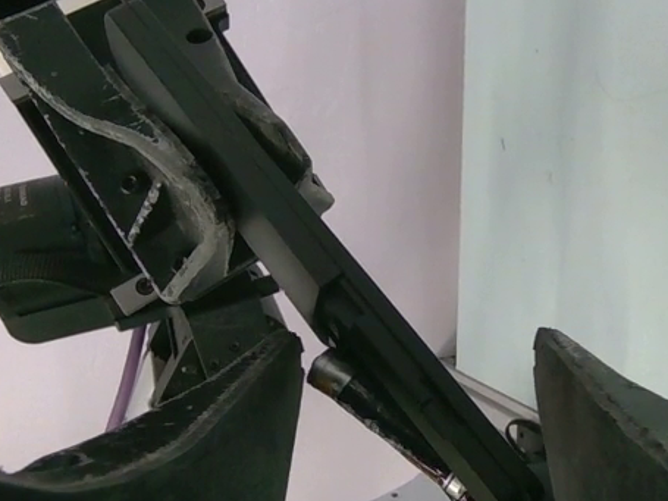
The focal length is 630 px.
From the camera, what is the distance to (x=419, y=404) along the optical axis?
0.12m

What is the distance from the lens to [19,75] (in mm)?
207

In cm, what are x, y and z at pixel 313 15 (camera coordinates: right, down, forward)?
(-2.1, -27.2, 74.9)

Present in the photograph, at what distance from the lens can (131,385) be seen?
1.194ft

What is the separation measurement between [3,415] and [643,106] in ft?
2.23

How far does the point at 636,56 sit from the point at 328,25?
380 millimetres

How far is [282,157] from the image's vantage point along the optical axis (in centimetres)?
14.4

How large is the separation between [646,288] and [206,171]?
1.431 feet

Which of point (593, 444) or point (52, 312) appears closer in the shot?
point (593, 444)

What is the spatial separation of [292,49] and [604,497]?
71.6 centimetres

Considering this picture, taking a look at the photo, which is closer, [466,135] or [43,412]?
[43,412]

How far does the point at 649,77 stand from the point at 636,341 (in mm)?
216

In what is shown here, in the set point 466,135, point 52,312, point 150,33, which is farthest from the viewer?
point 466,135

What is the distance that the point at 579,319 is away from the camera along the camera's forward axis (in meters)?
0.56

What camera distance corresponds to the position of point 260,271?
0.34m

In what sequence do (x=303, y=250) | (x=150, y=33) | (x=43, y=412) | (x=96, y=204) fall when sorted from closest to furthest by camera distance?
(x=303, y=250)
(x=150, y=33)
(x=96, y=204)
(x=43, y=412)

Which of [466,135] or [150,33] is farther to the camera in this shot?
[466,135]

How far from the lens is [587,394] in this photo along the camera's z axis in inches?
3.74

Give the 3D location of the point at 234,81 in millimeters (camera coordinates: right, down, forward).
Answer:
(-25, -44, 171)

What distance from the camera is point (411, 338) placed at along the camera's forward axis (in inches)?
4.70

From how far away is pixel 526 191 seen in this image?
63.9 cm

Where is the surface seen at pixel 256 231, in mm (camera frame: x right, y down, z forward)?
(-17, -4, 145)

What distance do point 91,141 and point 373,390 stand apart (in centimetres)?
13.1
